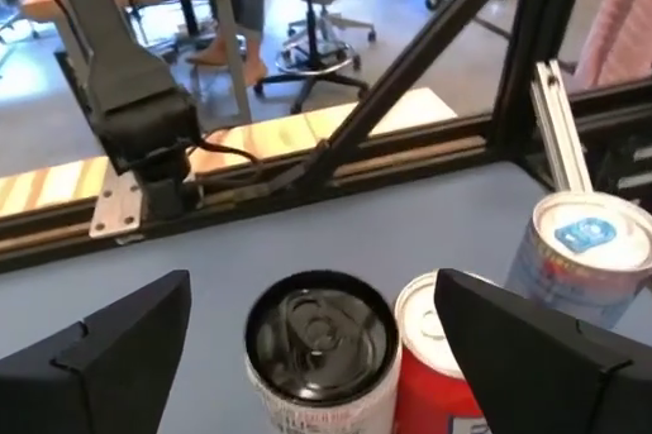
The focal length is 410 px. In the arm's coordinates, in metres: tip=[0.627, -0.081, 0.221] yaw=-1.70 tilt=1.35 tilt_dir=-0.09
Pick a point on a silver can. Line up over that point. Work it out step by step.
Silver can: pixel (323, 352)
Going straight down, the gripper lands at: (325, 379)
Gap right in the picture ≈ 0.000 m
Gap up in the picture ≈ 0.009 m
Picture right, in the arm's axes = (cos(yaw), sin(yaw)) = (cos(-1.70), sin(-1.70)) = (-0.129, -0.992)
Picture up, in the arm's axes = (-sin(yaw), cos(yaw)) = (0.992, -0.129)
Move = gap right * picture right + gap up * picture up = 0.000 * (-0.129, -0.992) + 0.009 * (0.992, -0.129) = (0.009, -0.001) m
Goal = tip + move = (0.627, -0.081) + (0.009, -0.001) = (0.636, -0.082) m
Length of the move = sqrt(0.009^2 + (-0.001)^2) = 0.009 m
Lined up before moving (within 0.02 m)? 0.009 < 0.02, so yes
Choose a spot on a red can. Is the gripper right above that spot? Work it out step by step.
Red can: pixel (437, 363)
Going straight down, the gripper lands at: (325, 379)
Gap right in the picture ≈ 0.044 m
Gap up in the picture ≈ 0.022 m
Picture right, in the arm's axes = (cos(yaw), sin(yaw)) = (cos(-1.70), sin(-1.70)) = (-0.129, -0.992)
Picture up, in the arm's axes = (-sin(yaw), cos(yaw)) = (0.992, -0.129)
Move = gap right * picture right + gap up * picture up = 0.044 * (-0.129, -0.992) + 0.022 * (0.992, -0.129) = (0.016, -0.046) m
Goal = tip + move = (0.627, -0.081) + (0.016, -0.046) = (0.643, -0.127) m
Length of the move = sqrt(0.016^2 + (-0.046)^2) = 0.049 m
Lined up (within 0.02 m)? 0.049 >= 0.02, so no
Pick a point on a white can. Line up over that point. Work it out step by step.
White can: pixel (581, 258)
Going straight down, the gripper lands at: (325, 379)
Gap right in the picture ≈ 0.115 m
Gap up in the picture ≈ 0.055 m
Picture right, in the arm's axes = (cos(yaw), sin(yaw)) = (cos(-1.70), sin(-1.70)) = (-0.129, -0.992)
Picture up, in the arm's axes = (-sin(yaw), cos(yaw)) = (0.992, -0.129)
Move = gap right * picture right + gap up * picture up = 0.115 * (-0.129, -0.992) + 0.055 * (0.992, -0.129) = (0.040, -0.121) m
Goal = tip + move = (0.627, -0.081) + (0.040, -0.121) = (0.667, -0.202) m
Length of the move = sqrt(0.040^2 + (-0.121)^2) = 0.127 m
Lined up before moving (within 0.02 m)? 0.127 >= 0.02, so no
